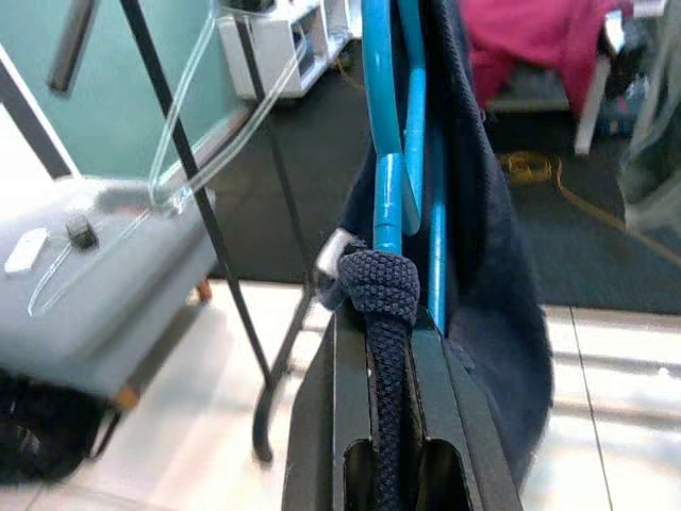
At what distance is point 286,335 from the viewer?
0.95 m

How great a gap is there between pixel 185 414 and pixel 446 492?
92.5 centimetres

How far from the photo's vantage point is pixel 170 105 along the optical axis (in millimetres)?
538

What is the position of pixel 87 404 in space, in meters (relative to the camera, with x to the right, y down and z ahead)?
(-0.535, 0.332, 0.897)

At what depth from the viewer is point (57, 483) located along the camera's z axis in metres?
0.81

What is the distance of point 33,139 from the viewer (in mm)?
1107

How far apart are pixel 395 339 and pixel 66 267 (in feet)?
2.85

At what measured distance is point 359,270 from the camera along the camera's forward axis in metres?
0.08

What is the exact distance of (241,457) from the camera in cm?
79.9

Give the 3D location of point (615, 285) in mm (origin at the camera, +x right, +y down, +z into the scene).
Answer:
(592, 84, 916)

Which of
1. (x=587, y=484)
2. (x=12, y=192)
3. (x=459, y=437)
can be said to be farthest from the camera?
(x=12, y=192)

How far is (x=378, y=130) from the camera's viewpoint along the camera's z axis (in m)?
0.11

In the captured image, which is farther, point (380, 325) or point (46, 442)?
point (46, 442)

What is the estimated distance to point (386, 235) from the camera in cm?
9.9

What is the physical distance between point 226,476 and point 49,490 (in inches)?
13.62

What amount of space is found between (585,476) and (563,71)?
103.8 cm

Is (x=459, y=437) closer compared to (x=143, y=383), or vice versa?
(x=459, y=437)

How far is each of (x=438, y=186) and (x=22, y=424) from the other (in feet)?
3.35

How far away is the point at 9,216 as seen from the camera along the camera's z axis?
935 mm

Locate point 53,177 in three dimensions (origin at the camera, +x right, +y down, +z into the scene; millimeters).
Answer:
(-782, -190, 1159)

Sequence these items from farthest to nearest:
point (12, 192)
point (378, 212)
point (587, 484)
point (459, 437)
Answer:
point (12, 192)
point (587, 484)
point (378, 212)
point (459, 437)

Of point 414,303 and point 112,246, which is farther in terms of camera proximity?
point 112,246

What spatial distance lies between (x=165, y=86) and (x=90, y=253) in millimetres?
431
